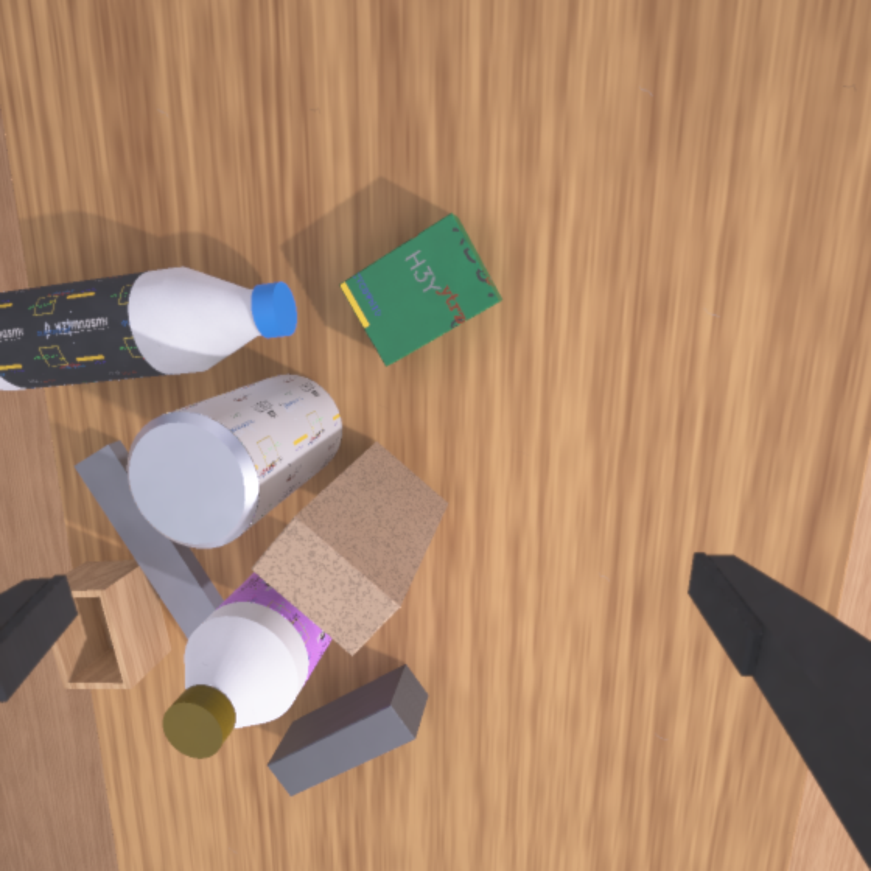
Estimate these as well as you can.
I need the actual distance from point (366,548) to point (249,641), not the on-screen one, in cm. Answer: 8.4 centimetres
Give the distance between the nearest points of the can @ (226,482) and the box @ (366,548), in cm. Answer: 1.4 centimetres
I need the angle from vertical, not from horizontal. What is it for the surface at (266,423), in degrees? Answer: 0 deg
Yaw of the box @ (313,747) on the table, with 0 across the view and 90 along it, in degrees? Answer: 35 deg
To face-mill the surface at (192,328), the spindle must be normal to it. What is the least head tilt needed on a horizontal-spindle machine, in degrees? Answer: 63 deg
